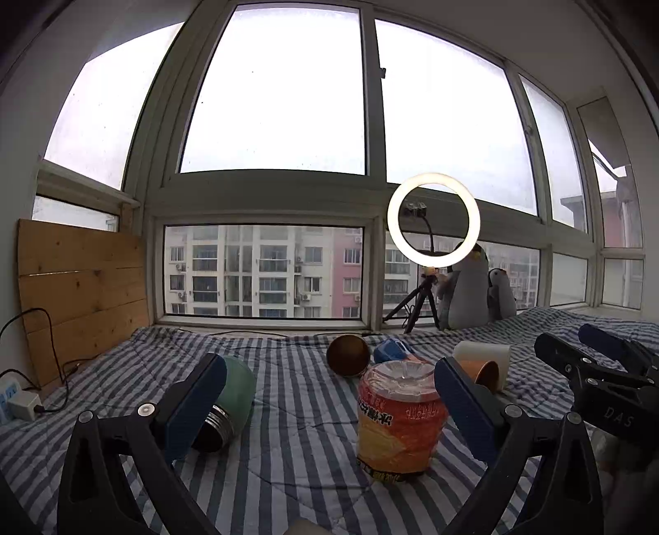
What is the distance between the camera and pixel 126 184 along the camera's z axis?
20.83 inches

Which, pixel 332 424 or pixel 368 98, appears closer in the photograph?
pixel 332 424

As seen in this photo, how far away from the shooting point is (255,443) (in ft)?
0.723

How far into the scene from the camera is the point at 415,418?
16.0 centimetres

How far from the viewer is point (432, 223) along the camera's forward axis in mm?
707

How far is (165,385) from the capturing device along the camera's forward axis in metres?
0.298

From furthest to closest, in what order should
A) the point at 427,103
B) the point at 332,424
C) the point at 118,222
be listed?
the point at 427,103 → the point at 118,222 → the point at 332,424

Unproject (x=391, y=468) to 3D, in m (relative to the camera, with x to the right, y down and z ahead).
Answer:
(0.052, 0.162, 0.170)

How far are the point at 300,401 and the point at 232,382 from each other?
4.45 inches

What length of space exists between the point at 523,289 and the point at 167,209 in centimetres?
140.2

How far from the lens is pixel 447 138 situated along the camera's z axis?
77.6 cm

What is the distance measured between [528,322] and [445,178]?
20.82 inches

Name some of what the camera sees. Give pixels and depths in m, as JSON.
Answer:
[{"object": "orange-labelled plastic cup", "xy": [400, 420], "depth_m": 0.163}]

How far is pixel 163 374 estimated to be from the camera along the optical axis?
33.2 centimetres

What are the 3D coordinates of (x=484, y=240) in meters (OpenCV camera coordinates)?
(0.584, -0.151, 0.826)

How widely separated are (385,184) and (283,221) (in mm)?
323

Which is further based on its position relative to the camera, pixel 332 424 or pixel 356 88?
pixel 356 88

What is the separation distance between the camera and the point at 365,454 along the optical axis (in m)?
0.185
